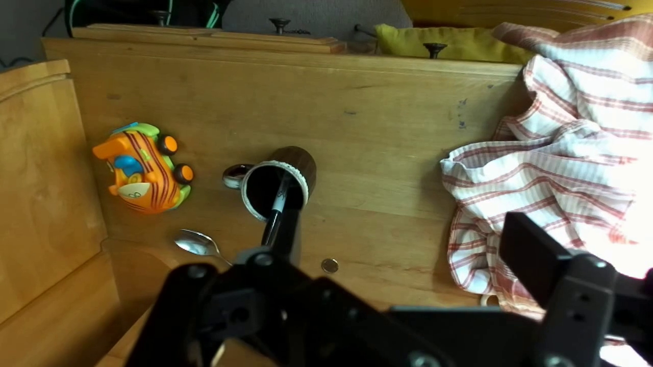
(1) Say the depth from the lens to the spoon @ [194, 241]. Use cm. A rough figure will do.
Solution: 55 centimetres.
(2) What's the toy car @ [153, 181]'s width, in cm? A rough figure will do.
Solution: The toy car @ [153, 181]: about 9 centimetres.
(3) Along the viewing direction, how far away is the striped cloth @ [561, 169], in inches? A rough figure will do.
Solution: I'd estimate 15 inches.
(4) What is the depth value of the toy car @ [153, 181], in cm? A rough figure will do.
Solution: The depth is 47 centimetres.
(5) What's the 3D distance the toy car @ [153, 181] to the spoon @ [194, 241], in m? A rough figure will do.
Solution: Close to 0.12 metres.
